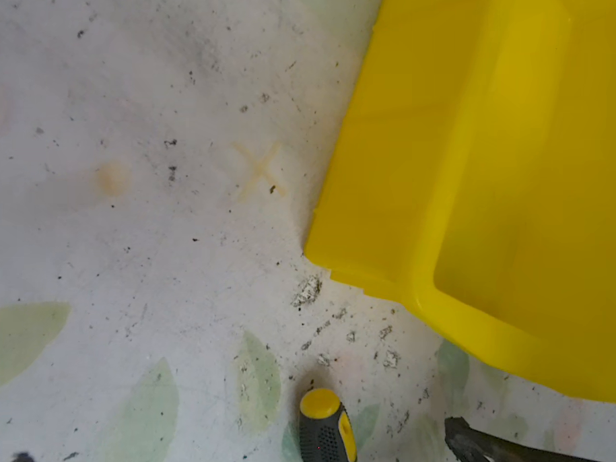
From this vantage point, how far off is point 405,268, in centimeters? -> about 15.6 cm
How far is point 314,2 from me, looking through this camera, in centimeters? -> about 21.3 cm
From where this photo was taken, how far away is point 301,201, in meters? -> about 0.214 m
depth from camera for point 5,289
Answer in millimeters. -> about 144 mm
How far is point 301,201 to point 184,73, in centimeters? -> about 7.4 cm
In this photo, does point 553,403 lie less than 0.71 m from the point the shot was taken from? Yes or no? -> yes
